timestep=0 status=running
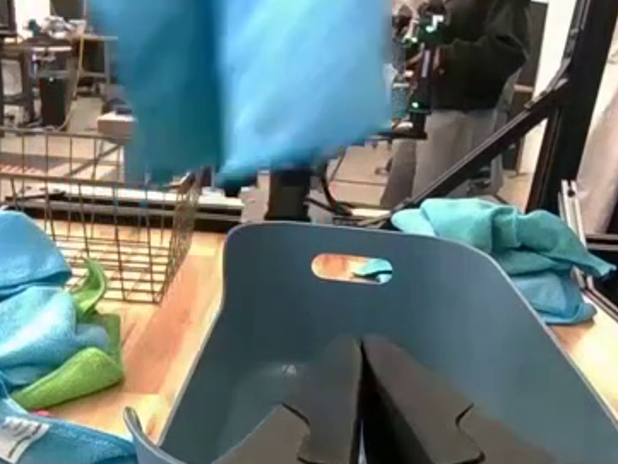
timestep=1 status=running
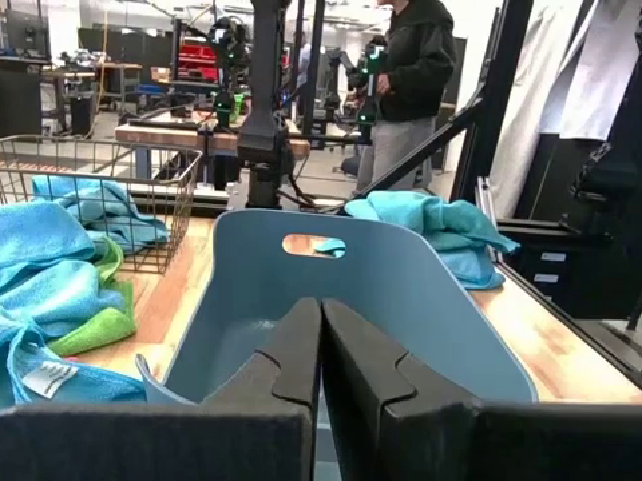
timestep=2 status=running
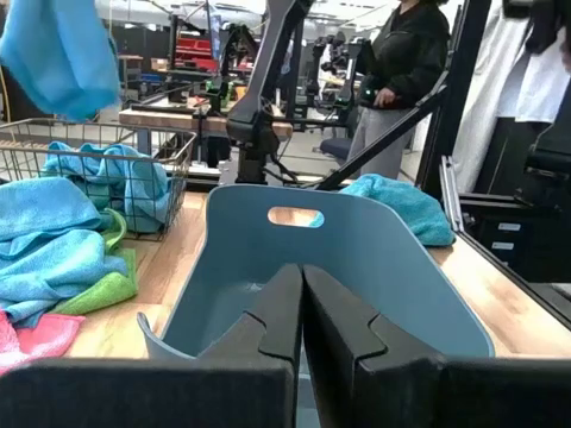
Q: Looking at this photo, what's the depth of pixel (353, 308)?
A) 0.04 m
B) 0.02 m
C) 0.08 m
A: C
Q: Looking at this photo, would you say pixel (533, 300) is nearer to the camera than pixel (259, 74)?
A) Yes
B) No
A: A
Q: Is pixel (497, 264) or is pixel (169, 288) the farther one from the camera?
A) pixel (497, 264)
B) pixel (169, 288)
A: A
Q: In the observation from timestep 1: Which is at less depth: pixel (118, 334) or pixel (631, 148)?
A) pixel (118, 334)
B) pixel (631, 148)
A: A
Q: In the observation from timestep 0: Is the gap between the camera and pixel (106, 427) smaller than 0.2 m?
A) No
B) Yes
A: A
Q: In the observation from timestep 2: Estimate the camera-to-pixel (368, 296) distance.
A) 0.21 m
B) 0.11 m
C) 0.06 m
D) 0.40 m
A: D
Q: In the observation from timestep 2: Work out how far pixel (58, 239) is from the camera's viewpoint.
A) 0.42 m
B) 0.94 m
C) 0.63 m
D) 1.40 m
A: A
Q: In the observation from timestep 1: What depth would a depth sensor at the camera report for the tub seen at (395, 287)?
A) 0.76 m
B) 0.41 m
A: B
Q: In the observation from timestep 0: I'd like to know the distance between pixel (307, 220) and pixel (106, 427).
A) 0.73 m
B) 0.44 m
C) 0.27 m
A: B
